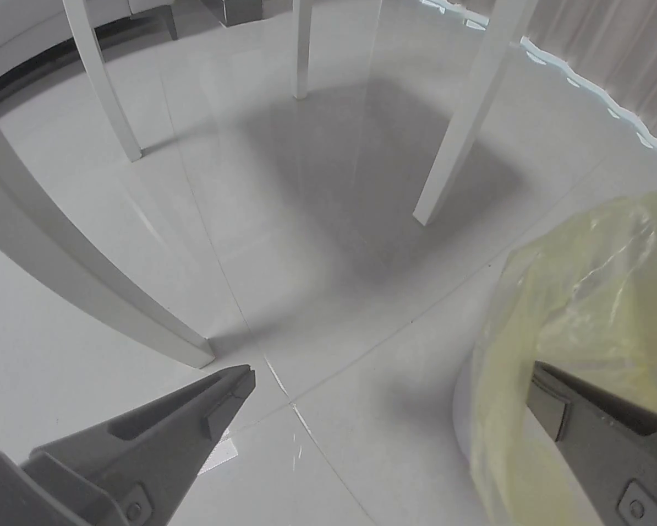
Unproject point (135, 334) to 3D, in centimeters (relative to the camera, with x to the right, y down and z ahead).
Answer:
(-13.7, 5.2, 18.6)

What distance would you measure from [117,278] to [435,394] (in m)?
0.303

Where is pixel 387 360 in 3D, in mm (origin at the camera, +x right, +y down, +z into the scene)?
(63, 108, 305)

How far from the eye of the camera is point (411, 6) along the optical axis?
40.75 inches

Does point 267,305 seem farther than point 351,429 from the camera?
Yes

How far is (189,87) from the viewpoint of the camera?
0.551 m

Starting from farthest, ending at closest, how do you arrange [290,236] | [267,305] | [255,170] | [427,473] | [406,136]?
1. [406,136]
2. [255,170]
3. [290,236]
4. [267,305]
5. [427,473]

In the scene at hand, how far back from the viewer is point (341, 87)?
0.561 m

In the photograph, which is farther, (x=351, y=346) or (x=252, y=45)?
(x=252, y=45)

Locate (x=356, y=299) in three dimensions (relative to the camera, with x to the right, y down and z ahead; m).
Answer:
(0.032, 0.044, 0.338)

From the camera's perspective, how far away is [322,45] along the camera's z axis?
67.7 centimetres

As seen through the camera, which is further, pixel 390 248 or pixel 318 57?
pixel 318 57

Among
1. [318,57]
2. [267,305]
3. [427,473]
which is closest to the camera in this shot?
[427,473]

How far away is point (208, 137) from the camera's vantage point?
18.34 inches

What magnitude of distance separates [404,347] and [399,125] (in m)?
0.413

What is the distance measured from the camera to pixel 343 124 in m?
0.494

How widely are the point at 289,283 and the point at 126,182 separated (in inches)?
13.12

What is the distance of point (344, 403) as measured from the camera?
0.932 feet

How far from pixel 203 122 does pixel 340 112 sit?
0.265 m

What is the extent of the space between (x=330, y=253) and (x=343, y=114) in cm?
31.3

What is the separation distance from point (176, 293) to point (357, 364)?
22.9 centimetres

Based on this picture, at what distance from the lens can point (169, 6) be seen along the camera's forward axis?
59.1 centimetres

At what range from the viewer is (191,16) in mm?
814
